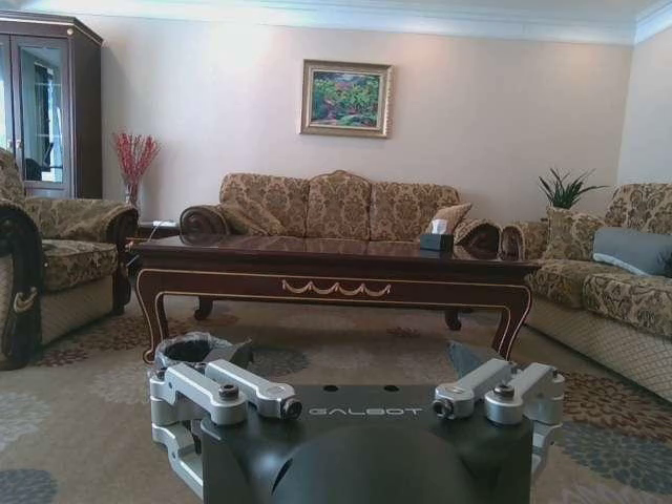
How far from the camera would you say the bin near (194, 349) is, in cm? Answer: It's 128.1 cm away.
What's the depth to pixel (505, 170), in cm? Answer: Its depth is about 371.4 cm.
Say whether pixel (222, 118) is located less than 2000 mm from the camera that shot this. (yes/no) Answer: no
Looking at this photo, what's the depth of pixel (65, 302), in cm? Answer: 186.6 cm.
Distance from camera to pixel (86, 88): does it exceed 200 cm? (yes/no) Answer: yes
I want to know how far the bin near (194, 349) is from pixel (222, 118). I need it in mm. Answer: ~2846 mm
